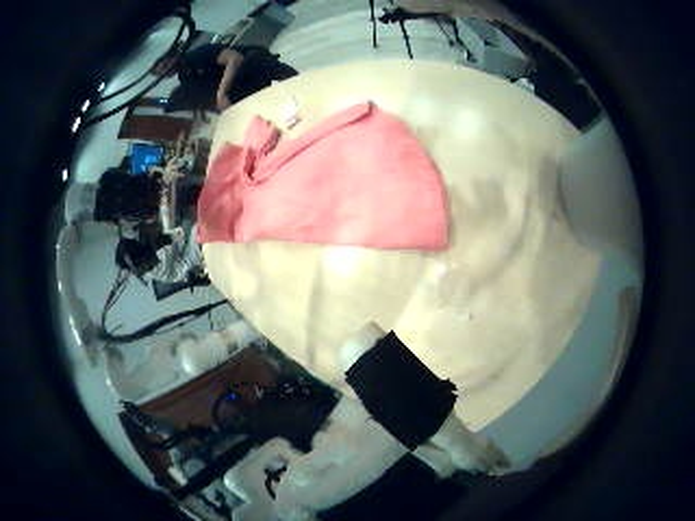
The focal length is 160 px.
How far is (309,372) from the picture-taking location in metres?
0.49

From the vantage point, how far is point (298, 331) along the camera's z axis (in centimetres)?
38.9

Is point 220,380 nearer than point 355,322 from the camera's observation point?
No

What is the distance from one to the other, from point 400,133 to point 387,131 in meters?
0.02

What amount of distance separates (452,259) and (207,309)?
0.86 metres

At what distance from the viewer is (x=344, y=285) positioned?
0.985 ft

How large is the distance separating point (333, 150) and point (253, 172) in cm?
23.7

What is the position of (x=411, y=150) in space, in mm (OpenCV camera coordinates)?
(95, -143, 189)

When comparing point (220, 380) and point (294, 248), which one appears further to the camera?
point (220, 380)

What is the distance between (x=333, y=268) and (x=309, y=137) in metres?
0.24

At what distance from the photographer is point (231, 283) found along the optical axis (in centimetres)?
53.2

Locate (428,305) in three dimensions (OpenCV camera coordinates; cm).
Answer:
(13.6, 7.7, 23.3)

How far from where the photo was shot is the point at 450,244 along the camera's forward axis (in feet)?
0.67

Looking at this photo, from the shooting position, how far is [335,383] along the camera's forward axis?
1.207 ft

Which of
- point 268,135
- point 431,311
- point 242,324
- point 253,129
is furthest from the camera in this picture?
point 242,324

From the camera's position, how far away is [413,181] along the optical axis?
0.651ft

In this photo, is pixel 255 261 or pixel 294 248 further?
pixel 255 261

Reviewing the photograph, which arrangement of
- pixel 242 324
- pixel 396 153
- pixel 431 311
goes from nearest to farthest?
1. pixel 396 153
2. pixel 431 311
3. pixel 242 324

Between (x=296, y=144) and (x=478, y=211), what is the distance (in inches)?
12.72

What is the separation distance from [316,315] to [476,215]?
1.147 ft

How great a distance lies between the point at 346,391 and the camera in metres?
0.36

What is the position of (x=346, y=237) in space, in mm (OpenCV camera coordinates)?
(7, -30, 269)

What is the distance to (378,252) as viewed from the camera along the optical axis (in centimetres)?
25.9
